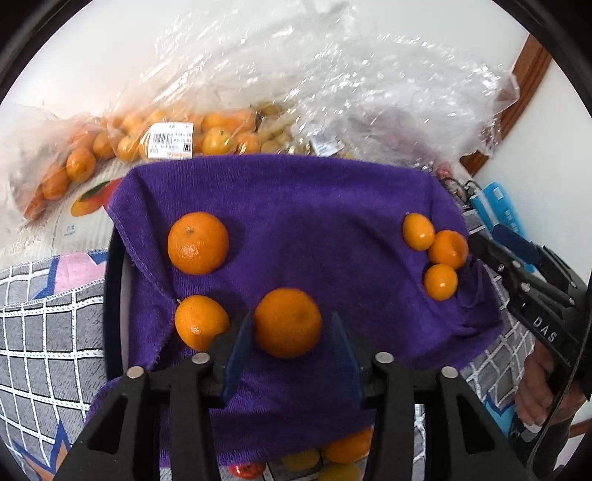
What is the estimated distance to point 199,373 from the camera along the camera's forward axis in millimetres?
67

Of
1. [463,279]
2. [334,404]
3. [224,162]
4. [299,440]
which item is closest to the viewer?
[299,440]

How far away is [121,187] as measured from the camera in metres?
0.130

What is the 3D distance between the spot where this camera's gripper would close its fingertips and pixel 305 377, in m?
0.044

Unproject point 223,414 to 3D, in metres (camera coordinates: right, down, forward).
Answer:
(-0.041, 0.095, 0.108)

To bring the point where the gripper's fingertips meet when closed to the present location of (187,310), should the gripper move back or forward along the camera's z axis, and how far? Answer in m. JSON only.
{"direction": "back", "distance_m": 0.018}

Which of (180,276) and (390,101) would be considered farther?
(390,101)

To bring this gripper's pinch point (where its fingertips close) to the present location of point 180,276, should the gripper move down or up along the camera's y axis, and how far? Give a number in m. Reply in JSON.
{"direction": "up", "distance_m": 0.021}

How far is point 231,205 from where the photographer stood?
0.179 m

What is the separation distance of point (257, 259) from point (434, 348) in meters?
0.170

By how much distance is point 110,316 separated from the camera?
0.098 meters

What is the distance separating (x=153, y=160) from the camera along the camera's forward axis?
184 millimetres

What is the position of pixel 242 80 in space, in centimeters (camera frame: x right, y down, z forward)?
(-5.0, -17.6, 17.4)

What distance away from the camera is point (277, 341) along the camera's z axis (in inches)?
4.24

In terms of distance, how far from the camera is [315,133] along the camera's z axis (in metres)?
0.202

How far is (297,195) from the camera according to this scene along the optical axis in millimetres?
199

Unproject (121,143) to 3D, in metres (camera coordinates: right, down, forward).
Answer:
(-0.185, -0.123, 0.172)

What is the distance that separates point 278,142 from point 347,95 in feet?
0.281

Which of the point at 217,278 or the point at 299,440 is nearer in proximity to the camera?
the point at 299,440

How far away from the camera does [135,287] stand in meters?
0.126

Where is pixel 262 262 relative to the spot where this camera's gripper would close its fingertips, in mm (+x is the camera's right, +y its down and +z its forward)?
(-21, -31, 34)

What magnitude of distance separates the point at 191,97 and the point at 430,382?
0.903 feet

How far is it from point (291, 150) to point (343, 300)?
0.475ft

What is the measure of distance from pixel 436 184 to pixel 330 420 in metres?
0.267

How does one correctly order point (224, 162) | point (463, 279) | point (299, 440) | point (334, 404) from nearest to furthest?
point (299, 440) < point (334, 404) < point (224, 162) < point (463, 279)
